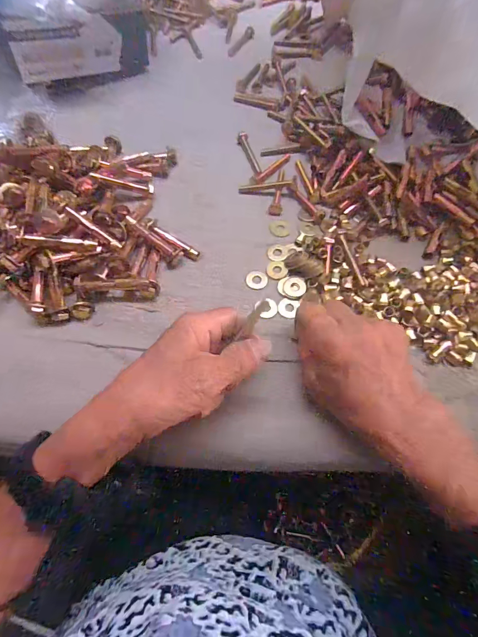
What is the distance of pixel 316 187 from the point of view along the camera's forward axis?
36.4 centimetres

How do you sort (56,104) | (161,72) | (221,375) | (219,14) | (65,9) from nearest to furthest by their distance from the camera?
(221,375) → (65,9) → (56,104) → (161,72) → (219,14)

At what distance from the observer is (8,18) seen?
0.349 meters

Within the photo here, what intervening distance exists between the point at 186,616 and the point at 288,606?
0.094 m

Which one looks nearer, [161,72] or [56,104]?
[56,104]

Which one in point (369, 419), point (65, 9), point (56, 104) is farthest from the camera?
point (56, 104)

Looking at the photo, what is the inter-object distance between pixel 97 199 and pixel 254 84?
0.915 ft

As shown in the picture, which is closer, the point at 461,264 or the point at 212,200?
the point at 461,264

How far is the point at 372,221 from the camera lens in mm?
335

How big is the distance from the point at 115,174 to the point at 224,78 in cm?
23.5

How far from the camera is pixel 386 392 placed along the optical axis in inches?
8.85

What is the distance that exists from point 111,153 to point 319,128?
243 mm

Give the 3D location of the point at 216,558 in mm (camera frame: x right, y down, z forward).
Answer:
(-20, 213, 295)

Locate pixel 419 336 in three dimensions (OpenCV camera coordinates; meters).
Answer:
(0.155, 0.015, 0.284)

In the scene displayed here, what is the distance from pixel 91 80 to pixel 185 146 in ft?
0.499

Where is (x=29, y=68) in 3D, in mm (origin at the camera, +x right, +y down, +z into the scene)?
(-245, -294, 390)

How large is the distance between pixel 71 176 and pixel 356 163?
288mm

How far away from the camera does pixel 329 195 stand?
0.351m

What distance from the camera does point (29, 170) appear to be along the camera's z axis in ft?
1.069

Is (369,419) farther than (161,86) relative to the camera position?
No

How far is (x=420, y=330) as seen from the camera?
11.19 inches

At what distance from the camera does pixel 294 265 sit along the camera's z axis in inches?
12.68

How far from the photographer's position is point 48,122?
15.70 inches
